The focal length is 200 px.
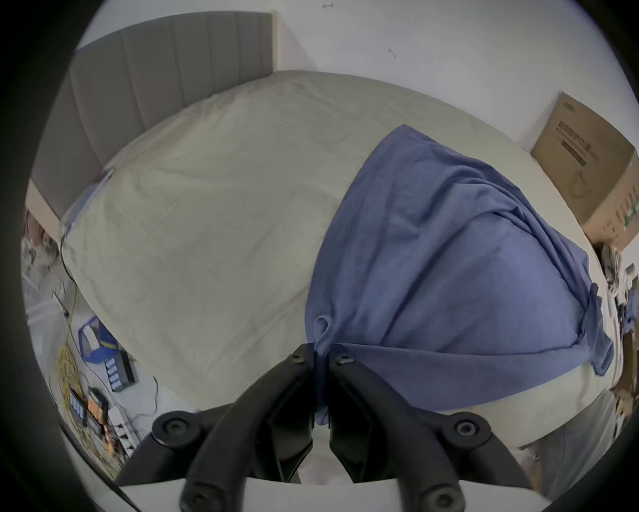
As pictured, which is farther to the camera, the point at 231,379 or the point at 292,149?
the point at 292,149

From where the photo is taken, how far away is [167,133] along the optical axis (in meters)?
0.312

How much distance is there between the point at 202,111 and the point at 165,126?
0.104 metres

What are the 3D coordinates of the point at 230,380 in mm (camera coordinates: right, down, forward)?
(-59, 82, 109)

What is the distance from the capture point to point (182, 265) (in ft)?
0.493

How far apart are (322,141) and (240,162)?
0.122 metres

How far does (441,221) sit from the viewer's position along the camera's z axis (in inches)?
7.21

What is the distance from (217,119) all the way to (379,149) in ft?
1.112

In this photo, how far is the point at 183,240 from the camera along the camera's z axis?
6.47 inches

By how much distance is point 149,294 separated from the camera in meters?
0.133

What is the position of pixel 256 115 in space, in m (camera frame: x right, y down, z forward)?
(-0.127, -0.282, 0.330)

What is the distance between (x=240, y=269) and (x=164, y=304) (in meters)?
0.073

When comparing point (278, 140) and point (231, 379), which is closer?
point (231, 379)

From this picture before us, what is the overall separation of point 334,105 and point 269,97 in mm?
183

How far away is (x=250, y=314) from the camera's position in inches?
5.28

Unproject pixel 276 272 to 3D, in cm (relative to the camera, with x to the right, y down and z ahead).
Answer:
(-3.3, 1.3, 15.3)

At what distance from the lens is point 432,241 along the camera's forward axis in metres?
0.171

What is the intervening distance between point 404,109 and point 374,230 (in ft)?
1.624

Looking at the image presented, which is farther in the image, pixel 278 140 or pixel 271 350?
pixel 278 140

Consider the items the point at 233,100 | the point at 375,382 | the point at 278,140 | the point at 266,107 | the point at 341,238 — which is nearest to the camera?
the point at 375,382

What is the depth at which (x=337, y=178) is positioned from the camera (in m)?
0.220

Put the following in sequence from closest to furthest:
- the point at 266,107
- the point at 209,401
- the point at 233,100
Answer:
the point at 209,401 < the point at 266,107 < the point at 233,100

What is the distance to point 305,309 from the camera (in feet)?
0.458
